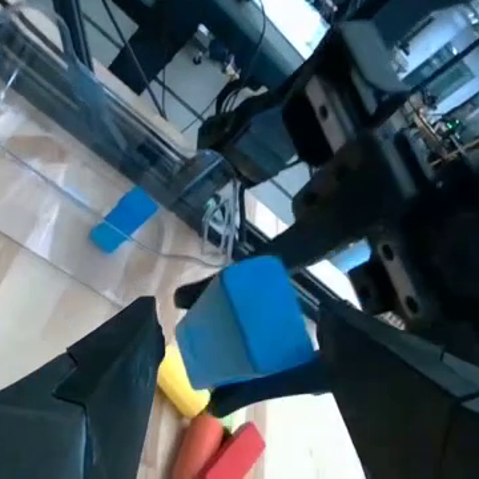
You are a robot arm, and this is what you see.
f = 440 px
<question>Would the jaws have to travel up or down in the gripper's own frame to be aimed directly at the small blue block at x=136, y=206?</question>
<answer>down</answer>
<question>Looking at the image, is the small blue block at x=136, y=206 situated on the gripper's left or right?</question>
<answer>left</answer>
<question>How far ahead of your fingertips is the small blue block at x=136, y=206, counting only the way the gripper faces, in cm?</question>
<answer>28.9</answer>
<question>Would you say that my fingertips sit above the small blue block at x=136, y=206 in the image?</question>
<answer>no</answer>
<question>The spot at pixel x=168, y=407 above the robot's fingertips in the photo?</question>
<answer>no</answer>
